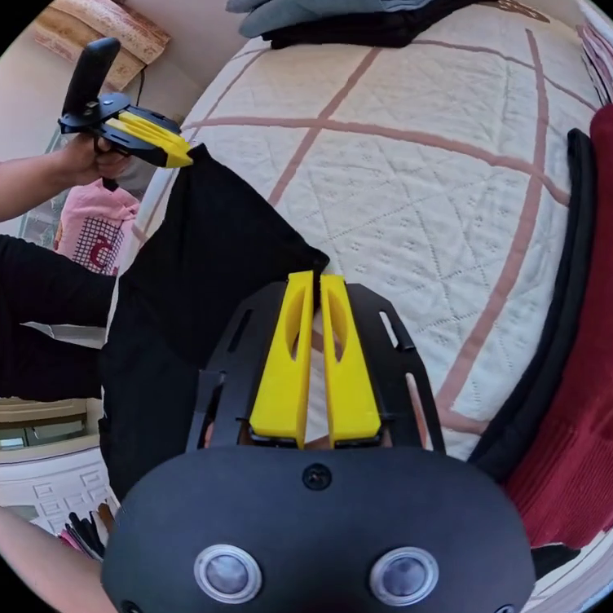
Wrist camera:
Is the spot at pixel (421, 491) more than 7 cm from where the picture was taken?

No

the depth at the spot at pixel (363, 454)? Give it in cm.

Roughly 4.8 cm

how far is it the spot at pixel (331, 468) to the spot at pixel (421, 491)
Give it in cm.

Roughly 2.3 cm

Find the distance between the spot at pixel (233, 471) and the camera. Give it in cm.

Roughly 4.6 cm

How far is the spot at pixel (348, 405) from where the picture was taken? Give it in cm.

Roughly 6.6 cm

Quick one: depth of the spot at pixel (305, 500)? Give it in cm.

Roughly 4.0 cm

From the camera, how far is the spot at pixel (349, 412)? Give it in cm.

Roughly 6.4 cm

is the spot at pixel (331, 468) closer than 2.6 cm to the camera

No

